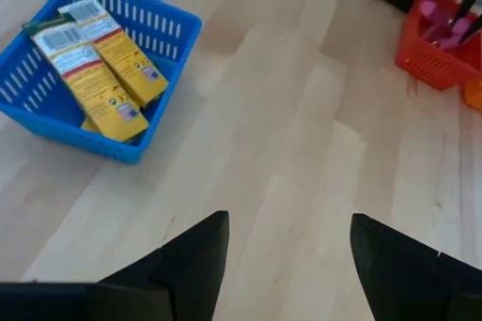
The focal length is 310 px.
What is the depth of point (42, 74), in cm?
24.5
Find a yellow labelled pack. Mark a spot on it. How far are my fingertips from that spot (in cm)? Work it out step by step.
Where the fingertips would meet: at (288, 225), depth ~ 11.0 cm
Yellow labelled pack: at (101, 97), depth ~ 23.6 cm
Forward = object depth - fingertip depth = 23.6 - 11.0 = 12.6 cm
Right of the fingertips ~ -13.4 cm
Down from the fingertips ~ -7.8 cm
Total distance = sqrt(forward**2 + right**2 + down**2) = sqrt(12.6**2 + (-13.4)**2 + (-7.8)**2) = 20.0 cm
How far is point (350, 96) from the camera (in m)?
0.395
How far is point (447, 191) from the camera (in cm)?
38.2
